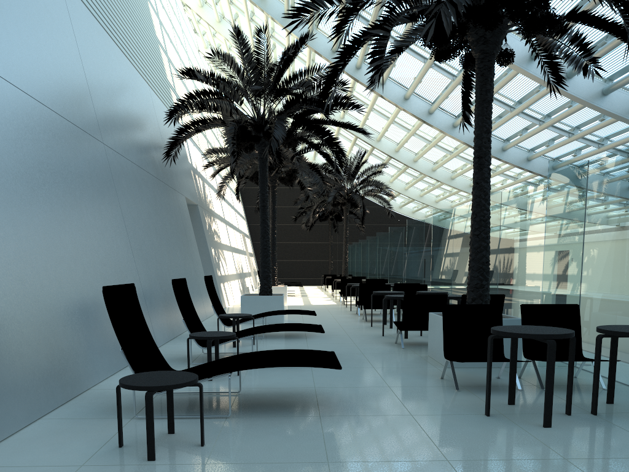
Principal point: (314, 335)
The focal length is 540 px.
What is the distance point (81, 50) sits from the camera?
8.24 metres

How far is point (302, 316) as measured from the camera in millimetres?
14300

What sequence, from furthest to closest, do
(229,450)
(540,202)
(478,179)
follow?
(540,202) > (478,179) > (229,450)

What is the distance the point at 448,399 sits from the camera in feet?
17.6

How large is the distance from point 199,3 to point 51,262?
2213 cm

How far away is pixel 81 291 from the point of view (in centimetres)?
618

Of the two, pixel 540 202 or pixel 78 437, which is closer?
pixel 78 437

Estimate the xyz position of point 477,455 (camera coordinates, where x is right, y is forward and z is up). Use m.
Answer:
(1.15, 3.77, -0.84)

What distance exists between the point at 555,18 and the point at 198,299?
917cm

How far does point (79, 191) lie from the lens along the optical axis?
6.82 m

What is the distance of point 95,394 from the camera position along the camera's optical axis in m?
5.58

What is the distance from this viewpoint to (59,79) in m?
7.01

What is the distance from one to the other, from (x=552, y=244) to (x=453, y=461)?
4347mm

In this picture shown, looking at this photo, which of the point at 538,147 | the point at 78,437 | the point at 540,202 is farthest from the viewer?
the point at 538,147

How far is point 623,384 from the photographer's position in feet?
19.8

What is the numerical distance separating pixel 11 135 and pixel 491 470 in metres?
5.39

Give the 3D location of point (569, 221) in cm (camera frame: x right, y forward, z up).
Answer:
(325, 683, 145)

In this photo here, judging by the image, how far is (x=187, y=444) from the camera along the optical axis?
399cm

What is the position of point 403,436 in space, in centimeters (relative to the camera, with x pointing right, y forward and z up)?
(70, 420, -79)

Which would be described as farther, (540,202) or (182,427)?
(540,202)

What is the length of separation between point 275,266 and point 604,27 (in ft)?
42.0

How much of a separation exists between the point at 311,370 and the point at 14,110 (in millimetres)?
4316

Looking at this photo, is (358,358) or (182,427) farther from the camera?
(358,358)
